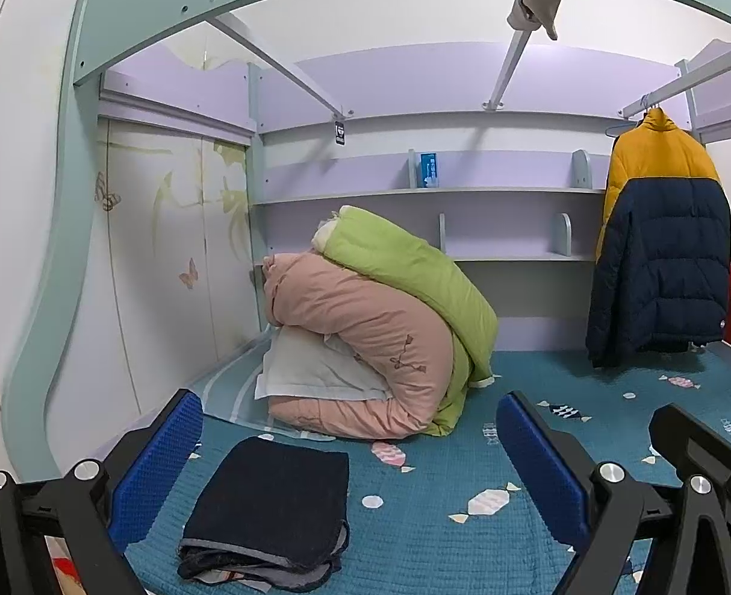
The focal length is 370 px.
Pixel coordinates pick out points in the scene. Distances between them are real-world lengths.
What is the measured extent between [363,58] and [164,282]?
3.635 ft

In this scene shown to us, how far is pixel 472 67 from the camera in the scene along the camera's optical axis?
1159 millimetres

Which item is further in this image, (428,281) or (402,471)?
(428,281)

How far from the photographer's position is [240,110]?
4.137 feet

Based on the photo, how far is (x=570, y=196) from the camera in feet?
3.854

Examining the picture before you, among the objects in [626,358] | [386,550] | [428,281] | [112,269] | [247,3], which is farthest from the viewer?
[626,358]

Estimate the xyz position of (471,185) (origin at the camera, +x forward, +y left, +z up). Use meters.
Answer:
(1.297, -0.397, 0.415)

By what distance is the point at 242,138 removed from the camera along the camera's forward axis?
131.6 centimetres

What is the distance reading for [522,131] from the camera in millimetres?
1219

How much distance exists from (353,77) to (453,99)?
400 millimetres

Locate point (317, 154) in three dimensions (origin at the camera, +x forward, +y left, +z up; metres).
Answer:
(1.418, 0.191, 0.580)

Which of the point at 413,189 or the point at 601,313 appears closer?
the point at 601,313

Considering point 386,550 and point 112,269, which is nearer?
point 386,550

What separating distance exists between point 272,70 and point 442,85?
2.343 ft

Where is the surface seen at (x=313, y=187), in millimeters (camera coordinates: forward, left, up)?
(1436, 208, 442)

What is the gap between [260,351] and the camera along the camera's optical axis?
1.275 metres

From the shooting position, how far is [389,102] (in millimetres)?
1271

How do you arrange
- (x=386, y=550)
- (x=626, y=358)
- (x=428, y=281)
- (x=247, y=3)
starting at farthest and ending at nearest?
1. (x=626, y=358)
2. (x=428, y=281)
3. (x=386, y=550)
4. (x=247, y=3)

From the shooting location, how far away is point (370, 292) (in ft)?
3.008

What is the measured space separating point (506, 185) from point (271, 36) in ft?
3.905

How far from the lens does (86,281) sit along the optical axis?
684 mm

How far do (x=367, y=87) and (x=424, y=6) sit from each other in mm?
448

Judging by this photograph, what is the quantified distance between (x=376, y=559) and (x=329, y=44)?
1672 mm
